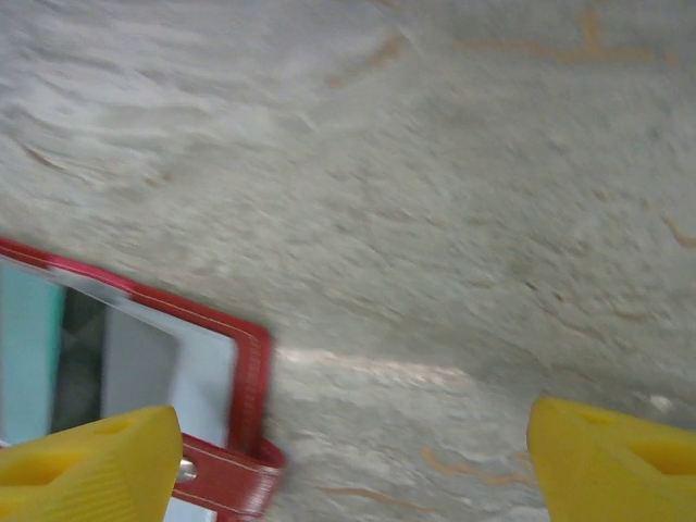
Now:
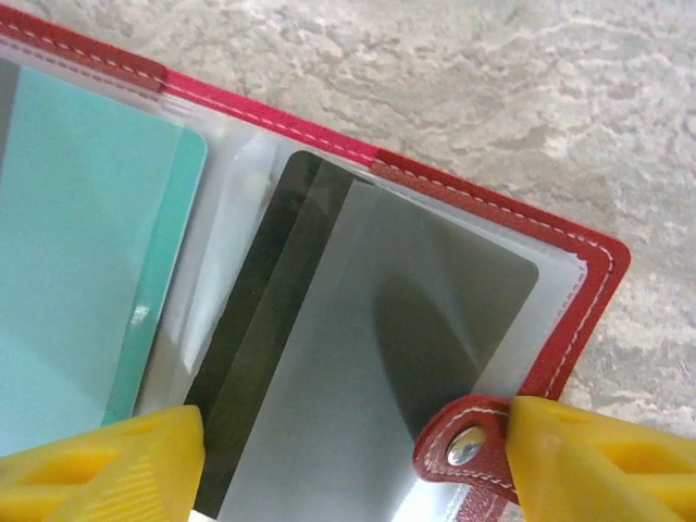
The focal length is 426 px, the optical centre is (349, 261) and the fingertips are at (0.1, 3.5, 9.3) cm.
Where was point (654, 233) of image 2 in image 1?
[292, 321]
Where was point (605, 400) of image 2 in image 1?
[295, 436]
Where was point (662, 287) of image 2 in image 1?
[308, 358]
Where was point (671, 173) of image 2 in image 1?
[290, 282]
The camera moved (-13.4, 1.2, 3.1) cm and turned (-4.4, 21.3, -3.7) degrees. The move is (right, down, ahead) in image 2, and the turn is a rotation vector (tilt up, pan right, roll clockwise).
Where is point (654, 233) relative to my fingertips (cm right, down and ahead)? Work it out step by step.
In image 1: (292, 321)
Lens distortion: small
Corrected for the turn = (292, 321) rotated by (4.4, -21.3, 3.7) degrees = (112, 283)
Disparity in x = 112 - 654 = -542 px
Pixels from centre = 112 - 349 = -237 px
Depth = (focal length * move right - pixels from centre * move ahead) / disparity = (426 * (-13.4) - (-237) * 3.1) / (-542) = (-5708.4 - (-734.7)) / (-542) = -4973.7 / (-542) = 9.2 cm
Right of the camera = (x - centre x) * depth / focal length = (654 - 349) * 9.2 / 426 = 6.6 cm
Down from the camera = (y - centre y) * depth / focal length = (233 - 261) * 9.2 / 426 = -0.6 cm
Offset = (right, down, depth) - fingertips = (6.6, -0.6, 9.2) - (0.1, 3.5, 9.3) = (6.5, -4.1, -0.1) cm
If I closed now, would that point be between the fingertips? no
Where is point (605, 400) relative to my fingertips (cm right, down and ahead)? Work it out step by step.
In image 1: (295, 436)
Lens distortion: small
Corrected for the turn = (295, 436) rotated by (4.4, -21.3, 3.7) degrees = (110, 409)
Disparity in x = 110 - 605 = -495 px
Pixels from centre = 110 - 349 = -239 px
Depth = (focal length * move right - pixels from centre * move ahead) / disparity = (426 * (-13.4) - (-239) * 3.1) / (-495) = (-5708.4 - (-740.9)) / (-495) = -4967.5 / (-495) = 10.0 cm
Right of the camera = (x - centre x) * depth / focal length = (605 - 349) * 10.0 / 426 = 6.0 cm
Down from the camera = (y - centre y) * depth / focal length = (400 - 261) * 10.0 / 426 = 3.3 cm
Offset = (right, down, depth) - fingertips = (6.0, 3.3, 10.0) - (0.1, 3.5, 9.3) = (5.9, -0.2, 0.7) cm
If I closed now, would that point be between the fingertips? no
